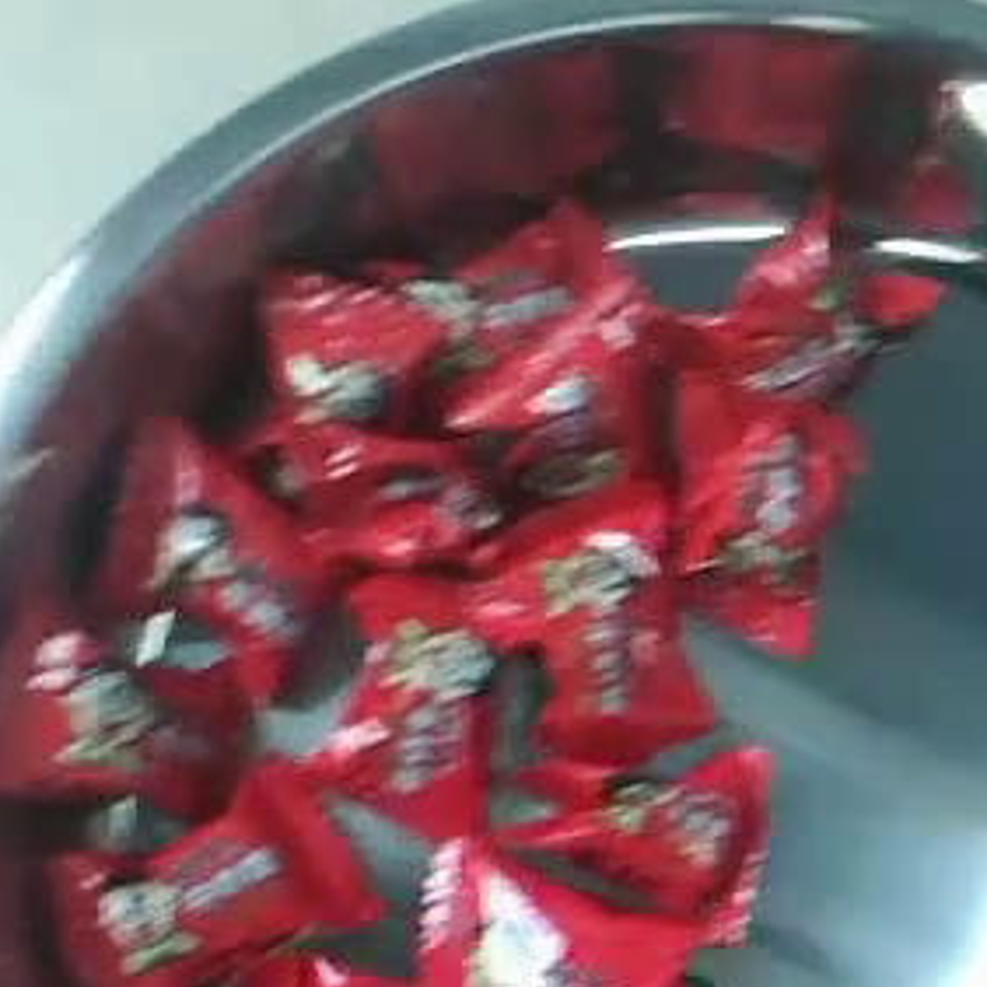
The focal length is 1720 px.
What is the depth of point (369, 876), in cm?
25.4
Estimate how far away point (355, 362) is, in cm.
24.1
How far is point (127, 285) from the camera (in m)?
0.228
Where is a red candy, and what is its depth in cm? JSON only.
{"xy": [260, 876], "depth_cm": 24.4}
